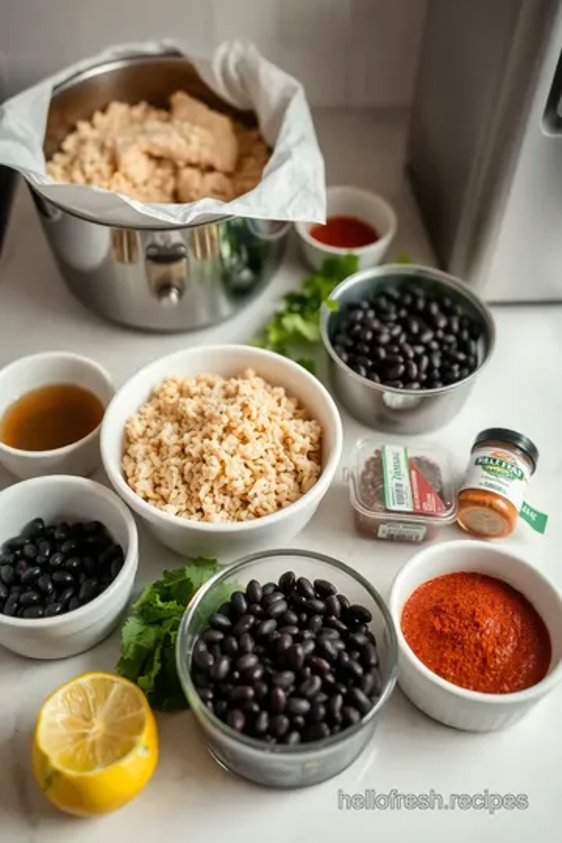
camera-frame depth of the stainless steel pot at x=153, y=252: 85.3 cm.
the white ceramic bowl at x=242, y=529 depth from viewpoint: 76.6 cm.
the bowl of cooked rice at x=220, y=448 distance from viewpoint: 79.4 cm.
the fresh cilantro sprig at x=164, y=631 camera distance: 75.2 cm.
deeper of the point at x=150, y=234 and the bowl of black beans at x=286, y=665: The point at x=150, y=234.
